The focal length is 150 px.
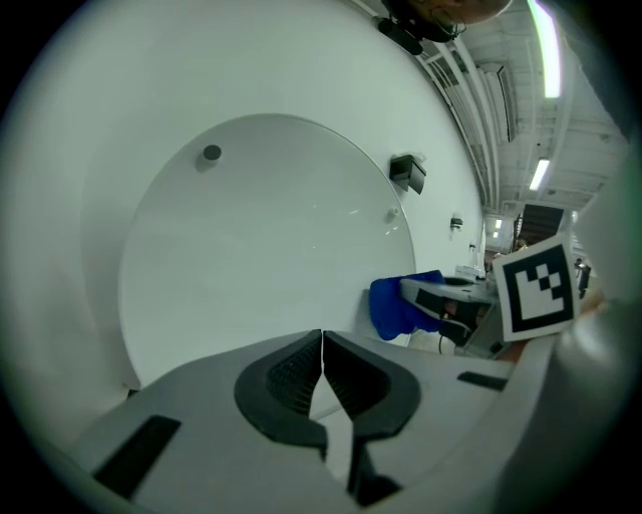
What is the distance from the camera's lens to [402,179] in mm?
602

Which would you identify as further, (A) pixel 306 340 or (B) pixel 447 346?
(B) pixel 447 346

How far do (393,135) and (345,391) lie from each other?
944 mm

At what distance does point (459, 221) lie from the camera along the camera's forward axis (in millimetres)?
1197

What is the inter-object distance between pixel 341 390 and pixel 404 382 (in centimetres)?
5.6

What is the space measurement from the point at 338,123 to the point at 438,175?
99.4cm

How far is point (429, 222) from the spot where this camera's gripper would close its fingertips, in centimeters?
114.8

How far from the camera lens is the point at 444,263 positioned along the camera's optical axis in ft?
4.14

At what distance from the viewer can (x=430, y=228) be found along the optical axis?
0.94 m

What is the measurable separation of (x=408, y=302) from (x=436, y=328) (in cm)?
5.0

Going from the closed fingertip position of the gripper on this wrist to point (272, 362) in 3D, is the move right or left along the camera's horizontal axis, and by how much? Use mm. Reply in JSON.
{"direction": "left", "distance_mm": 29}

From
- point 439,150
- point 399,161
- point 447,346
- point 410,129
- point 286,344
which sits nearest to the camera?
point 286,344

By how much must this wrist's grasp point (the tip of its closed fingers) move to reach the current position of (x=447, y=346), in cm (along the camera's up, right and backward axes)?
(-60.3, 91.8, -69.4)

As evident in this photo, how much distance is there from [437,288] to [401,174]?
2.182ft

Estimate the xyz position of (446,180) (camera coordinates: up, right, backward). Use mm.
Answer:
(682, 1128, -1027)

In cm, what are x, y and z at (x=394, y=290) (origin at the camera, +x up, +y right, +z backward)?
(-4.6, 10.1, -19.0)

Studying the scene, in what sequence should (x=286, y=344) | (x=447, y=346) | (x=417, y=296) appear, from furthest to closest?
(x=447, y=346) > (x=417, y=296) > (x=286, y=344)

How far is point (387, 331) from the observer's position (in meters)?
0.19

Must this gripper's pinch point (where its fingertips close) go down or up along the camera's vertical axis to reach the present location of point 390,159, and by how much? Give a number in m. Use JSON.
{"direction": "up", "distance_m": 0.519}

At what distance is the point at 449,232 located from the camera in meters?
1.22

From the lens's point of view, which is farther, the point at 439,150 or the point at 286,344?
the point at 439,150

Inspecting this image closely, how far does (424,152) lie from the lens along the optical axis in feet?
2.54

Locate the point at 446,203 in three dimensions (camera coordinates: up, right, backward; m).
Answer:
(0.475, 1.126, -1.072)

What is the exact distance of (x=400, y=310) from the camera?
0.603ft

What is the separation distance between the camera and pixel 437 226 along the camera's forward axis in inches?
39.67

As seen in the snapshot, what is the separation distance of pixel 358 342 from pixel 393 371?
36 millimetres
